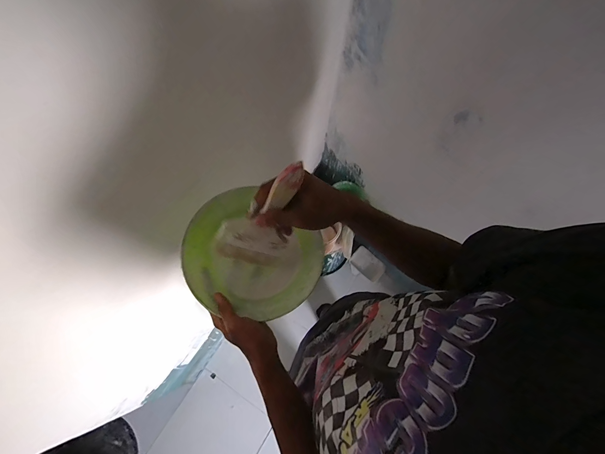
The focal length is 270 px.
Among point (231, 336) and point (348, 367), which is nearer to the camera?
point (348, 367)

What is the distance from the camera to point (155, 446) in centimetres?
120.9

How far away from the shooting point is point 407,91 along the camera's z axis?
0.684 metres

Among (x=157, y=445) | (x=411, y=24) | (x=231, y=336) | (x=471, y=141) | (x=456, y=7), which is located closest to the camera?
(x=231, y=336)

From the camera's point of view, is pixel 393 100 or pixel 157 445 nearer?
pixel 393 100

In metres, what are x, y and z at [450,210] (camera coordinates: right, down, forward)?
(0.519, -0.058, 0.961)

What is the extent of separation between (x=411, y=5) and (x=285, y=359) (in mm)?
1379

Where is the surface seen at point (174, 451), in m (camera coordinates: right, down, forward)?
(-0.568, 0.994, 1.213)

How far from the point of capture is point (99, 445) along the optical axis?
3.829ft

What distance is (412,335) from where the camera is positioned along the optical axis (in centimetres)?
26.6

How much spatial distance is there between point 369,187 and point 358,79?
0.427 m

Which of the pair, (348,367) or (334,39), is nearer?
(348,367)

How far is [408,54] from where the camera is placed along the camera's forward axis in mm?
623

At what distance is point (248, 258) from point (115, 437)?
138.1 centimetres

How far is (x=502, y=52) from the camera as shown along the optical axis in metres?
0.461

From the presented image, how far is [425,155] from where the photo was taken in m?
0.831

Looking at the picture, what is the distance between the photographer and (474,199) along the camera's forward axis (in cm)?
87.5

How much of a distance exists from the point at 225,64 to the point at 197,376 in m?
1.314

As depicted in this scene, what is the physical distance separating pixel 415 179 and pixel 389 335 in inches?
29.56

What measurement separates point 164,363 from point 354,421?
0.852 metres

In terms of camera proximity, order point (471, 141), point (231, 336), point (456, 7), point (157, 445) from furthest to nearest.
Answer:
point (157, 445)
point (471, 141)
point (456, 7)
point (231, 336)

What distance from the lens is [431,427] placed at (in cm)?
19.0

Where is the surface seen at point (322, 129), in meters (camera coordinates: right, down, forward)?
(0.076, -0.366, 1.023)
